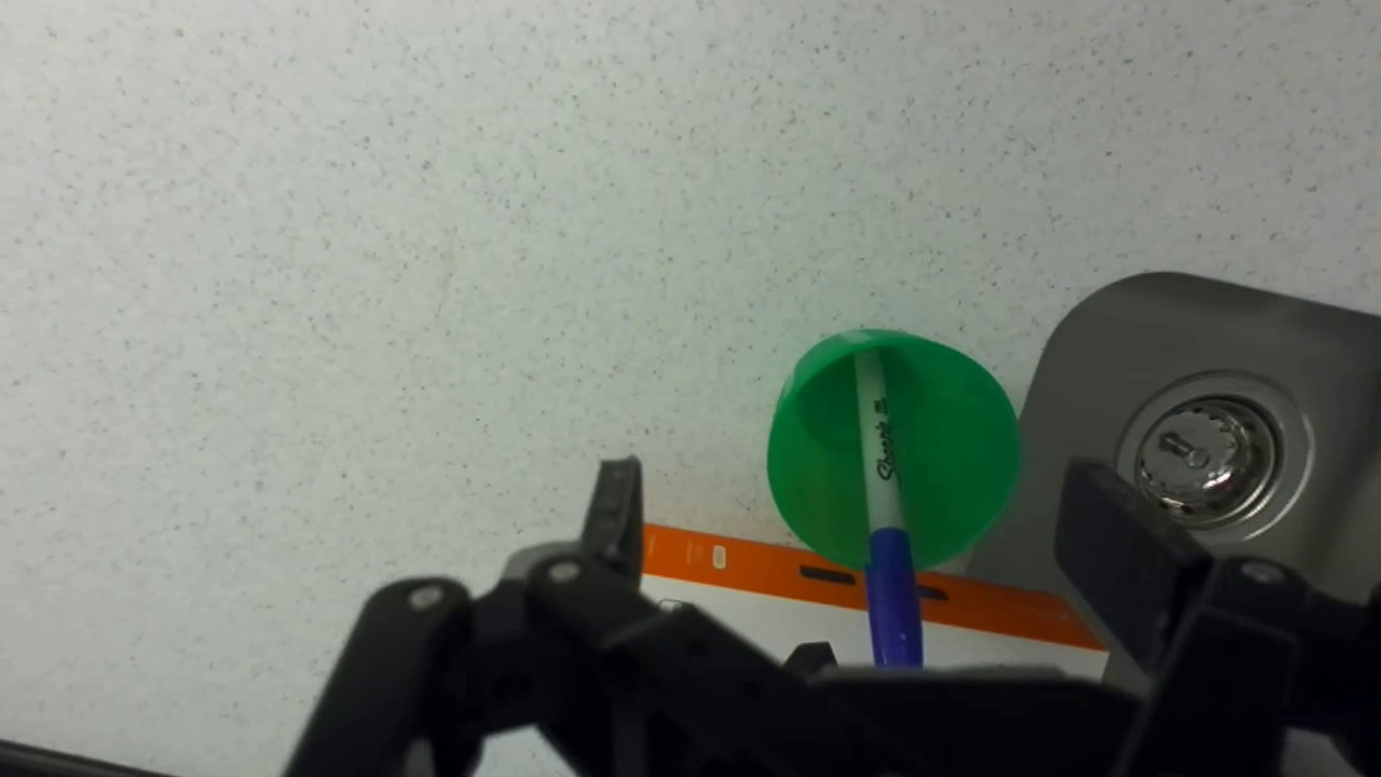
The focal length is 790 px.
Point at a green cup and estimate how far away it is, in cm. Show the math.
Position in the image: (960, 432)
Endpoints: (767, 450), (1020, 450)
Apparent span = 1020 − 767 = 253 px
Physical span ≈ 7.7 cm
Distance from the camera = focal length × physical span / apparent span = 790 × 7.7 / 253 = 24.0 cm
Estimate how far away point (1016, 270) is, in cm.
30.8
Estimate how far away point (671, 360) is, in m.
0.325
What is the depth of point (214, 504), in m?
0.353
